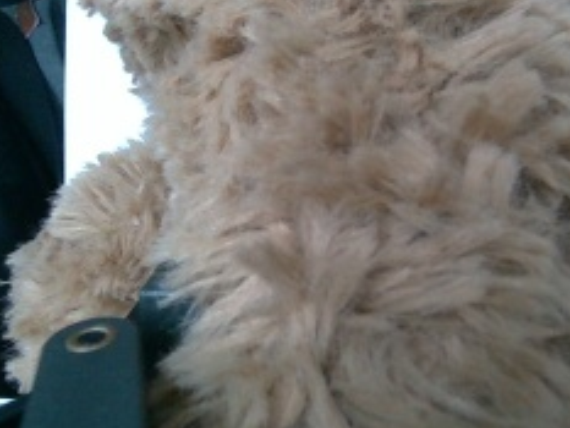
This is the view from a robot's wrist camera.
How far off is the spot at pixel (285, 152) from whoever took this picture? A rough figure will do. ~8 cm
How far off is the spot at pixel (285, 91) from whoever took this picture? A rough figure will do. ~8 cm
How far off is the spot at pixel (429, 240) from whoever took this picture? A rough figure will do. ~7 cm
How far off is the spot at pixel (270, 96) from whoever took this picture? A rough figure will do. ~8 cm
